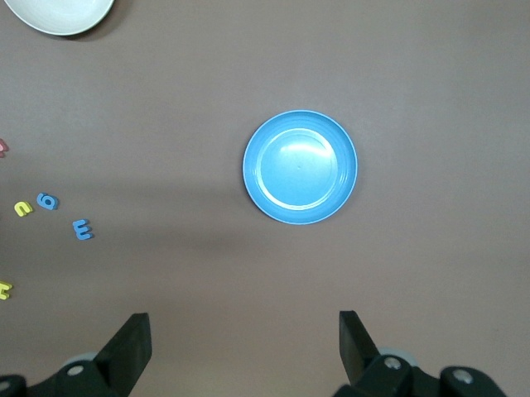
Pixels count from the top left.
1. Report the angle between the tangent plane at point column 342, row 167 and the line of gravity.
around 70 deg
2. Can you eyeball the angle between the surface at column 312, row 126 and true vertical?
around 73 deg
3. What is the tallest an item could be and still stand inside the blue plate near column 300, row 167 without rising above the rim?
around 1.8 centimetres
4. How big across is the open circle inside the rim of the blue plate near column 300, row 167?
around 18.7 centimetres
